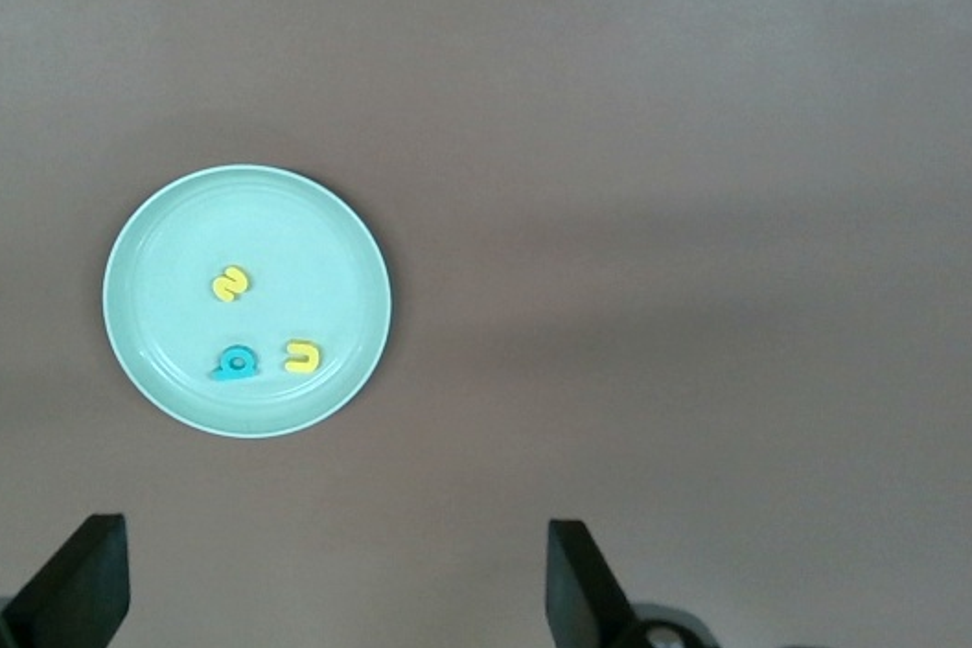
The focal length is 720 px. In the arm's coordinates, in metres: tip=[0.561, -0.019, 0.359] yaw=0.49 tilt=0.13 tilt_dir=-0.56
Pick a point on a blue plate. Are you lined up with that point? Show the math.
Blue plate: pixel (249, 286)
Going straight down, the gripper lands at: (339, 248)
Gap right in the picture ≈ -0.066 m
Gap up in the picture ≈ -0.026 m
Picture right, in the arm's axes = (cos(yaw), sin(yaw)) = (cos(0.49), sin(0.49)) = (0.882, 0.471)
Picture up, in the arm's axes = (-sin(yaw), cos(yaw)) = (-0.471, 0.882)
Move = gap right · picture right + gap up · picture up = -0.066 · (0.882, 0.471) + (-0.026) · (-0.471, 0.882) = (-0.046, -0.054) m
Goal = tip + move = (0.561, -0.019) + (-0.046, -0.054) = (0.515, -0.073) m
Distance to move = √((-0.046)² + (-0.054)²) = 0.071 m
Lined up (within 0.02 m)? 0.071 ≥ 0.02, so no
